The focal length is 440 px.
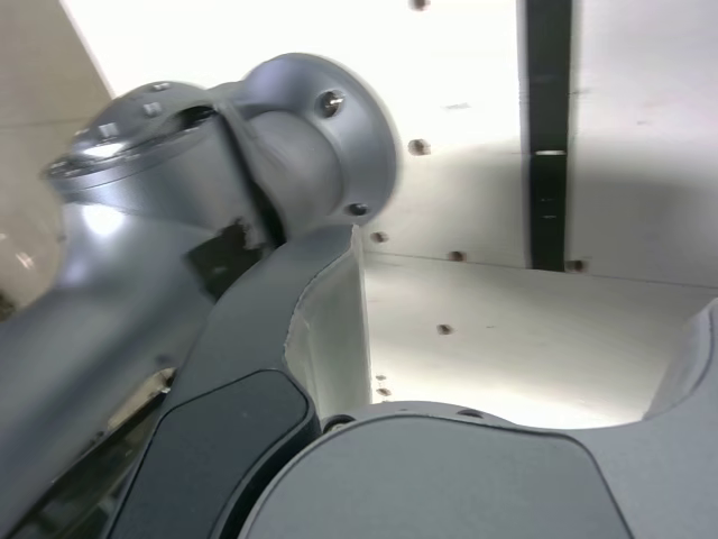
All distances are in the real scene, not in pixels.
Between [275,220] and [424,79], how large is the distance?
0.096m

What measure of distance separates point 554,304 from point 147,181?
0.713 feet

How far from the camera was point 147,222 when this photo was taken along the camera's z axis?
155 millimetres

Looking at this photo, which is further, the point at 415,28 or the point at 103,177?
the point at 415,28

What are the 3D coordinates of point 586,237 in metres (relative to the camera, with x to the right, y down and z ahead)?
(0.115, -0.016, 0.216)

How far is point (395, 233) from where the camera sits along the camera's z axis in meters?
0.271

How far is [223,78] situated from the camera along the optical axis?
0.838ft

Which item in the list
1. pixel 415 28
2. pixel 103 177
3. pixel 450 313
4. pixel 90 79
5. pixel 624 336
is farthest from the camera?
pixel 90 79

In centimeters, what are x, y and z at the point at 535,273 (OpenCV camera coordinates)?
(10.0, 0.2, 24.3)

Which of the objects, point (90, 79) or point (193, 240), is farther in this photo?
point (90, 79)

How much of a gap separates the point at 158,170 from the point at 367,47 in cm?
11.7

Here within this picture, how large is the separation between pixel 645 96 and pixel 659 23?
25 mm

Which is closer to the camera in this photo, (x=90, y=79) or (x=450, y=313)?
(x=450, y=313)

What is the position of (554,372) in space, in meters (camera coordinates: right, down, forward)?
(0.130, 0.067, 0.284)

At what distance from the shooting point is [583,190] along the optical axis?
203 millimetres

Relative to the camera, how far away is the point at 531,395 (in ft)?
1.013

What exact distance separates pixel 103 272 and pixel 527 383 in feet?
0.880

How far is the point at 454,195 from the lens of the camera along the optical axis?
0.236 meters

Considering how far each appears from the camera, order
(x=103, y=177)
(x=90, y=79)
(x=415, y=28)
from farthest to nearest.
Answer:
(x=90, y=79), (x=415, y=28), (x=103, y=177)

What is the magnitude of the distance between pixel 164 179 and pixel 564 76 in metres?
0.161

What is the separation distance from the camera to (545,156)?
20.1 centimetres

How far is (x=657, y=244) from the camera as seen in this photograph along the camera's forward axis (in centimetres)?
20.3

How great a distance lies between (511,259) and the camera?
0.245 meters
